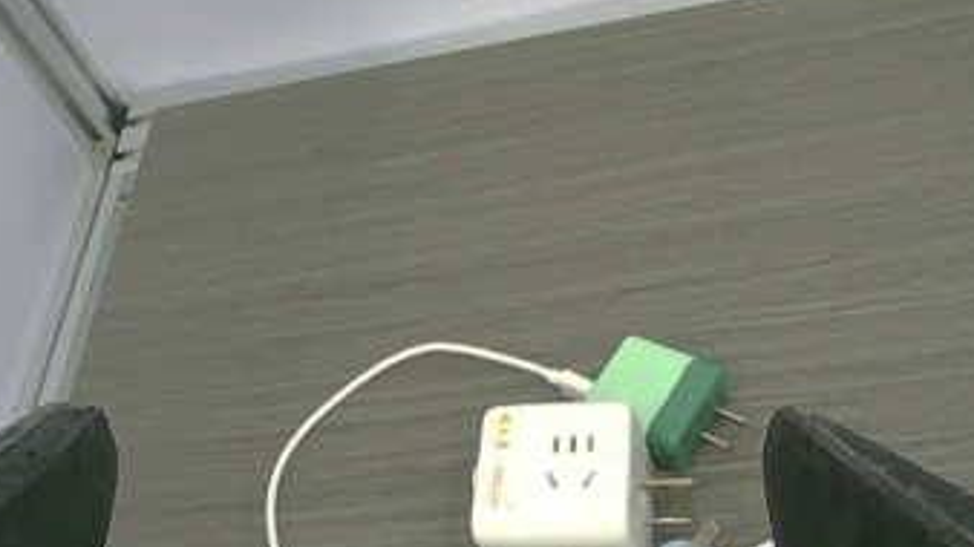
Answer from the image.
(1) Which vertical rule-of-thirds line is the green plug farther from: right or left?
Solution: left
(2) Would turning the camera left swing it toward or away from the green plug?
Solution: away from
